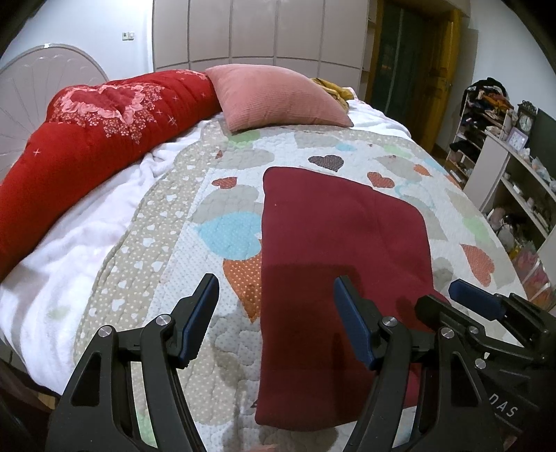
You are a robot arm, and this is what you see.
From where the camera is, is the surface at (160, 64) the more distant one compared to the dark red garment seen at (334, 257)? (yes/no)
Answer N/A if you can't see it. Yes.
Can you tell how far the heart-patterned quilt seen at (222, 195) is from the camera? Reply in plain English. Answer N/A if you can't see it. The picture puts the heart-patterned quilt seen at (222, 195) at a depth of 33.1 cm.
Is there a pink pillow in view? (yes/no) Yes.
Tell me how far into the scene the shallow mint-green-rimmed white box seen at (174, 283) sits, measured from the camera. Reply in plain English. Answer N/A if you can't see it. N/A
